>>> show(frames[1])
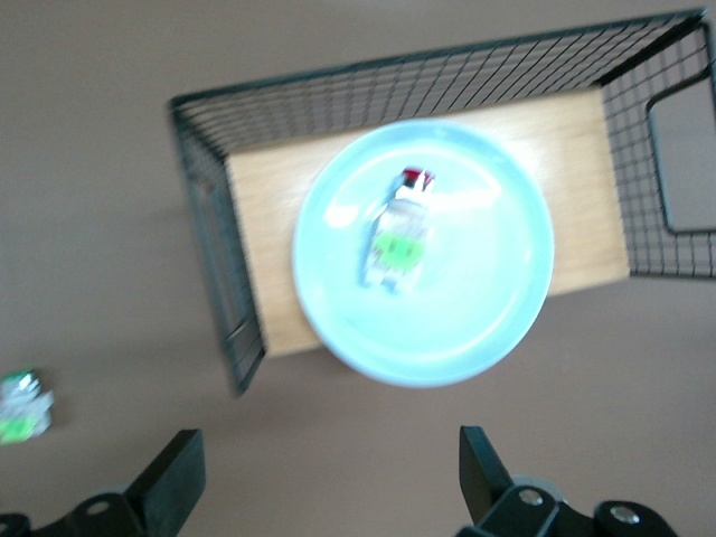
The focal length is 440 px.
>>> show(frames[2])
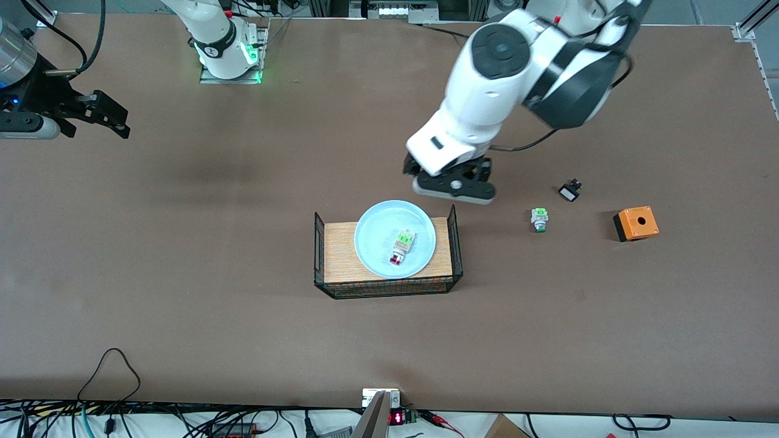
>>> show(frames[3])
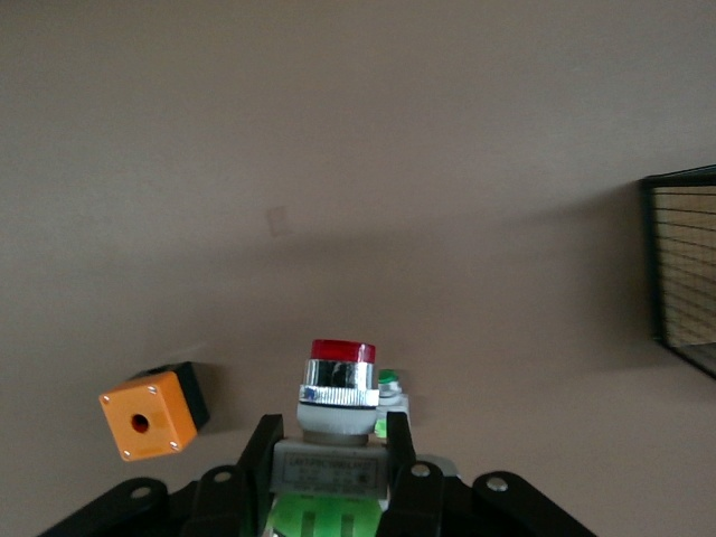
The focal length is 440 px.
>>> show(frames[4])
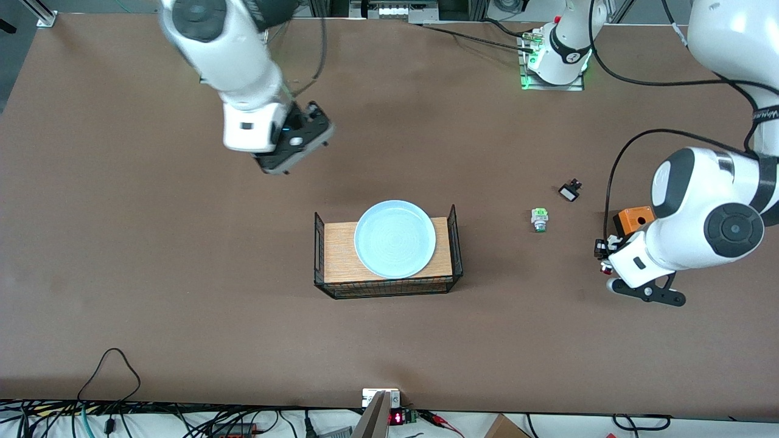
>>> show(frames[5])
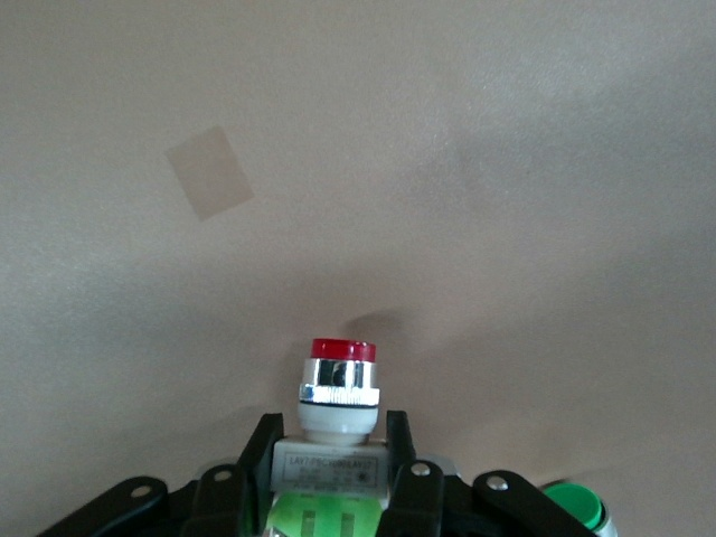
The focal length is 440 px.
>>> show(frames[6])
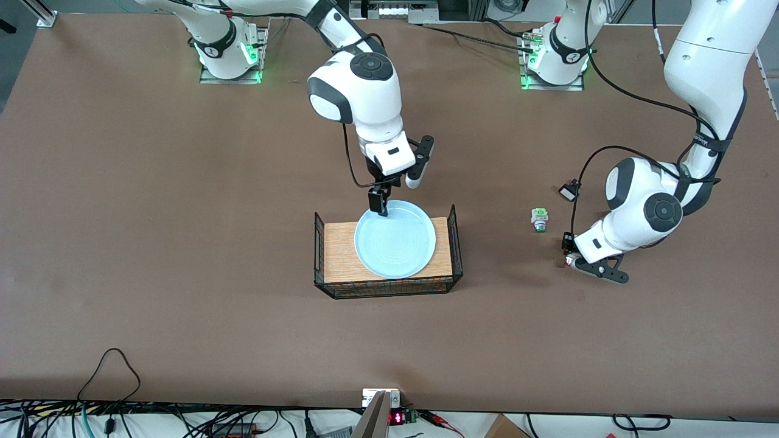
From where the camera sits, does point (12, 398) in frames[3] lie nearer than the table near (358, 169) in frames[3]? No
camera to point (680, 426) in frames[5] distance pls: The depth of point (680, 426) in frames[5] is 183 mm.
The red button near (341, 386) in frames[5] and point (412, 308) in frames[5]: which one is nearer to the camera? Checking the red button near (341, 386) in frames[5] against point (412, 308) in frames[5], the one with less depth is the red button near (341, 386) in frames[5].
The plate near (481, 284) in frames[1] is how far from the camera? Measured from the camera, the plate near (481, 284) in frames[1] is 318 mm away.
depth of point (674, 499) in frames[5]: By my estimate, point (674, 499) in frames[5] is 187 mm from the camera.
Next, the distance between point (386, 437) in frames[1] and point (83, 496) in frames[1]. The estimated distance from point (83, 496) in frames[1] to point (386, 437) in frames[1] is 334 mm.
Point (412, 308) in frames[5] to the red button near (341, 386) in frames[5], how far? The distance from point (412, 308) in frames[5] to the red button near (341, 386) in frames[5] is 46 mm.
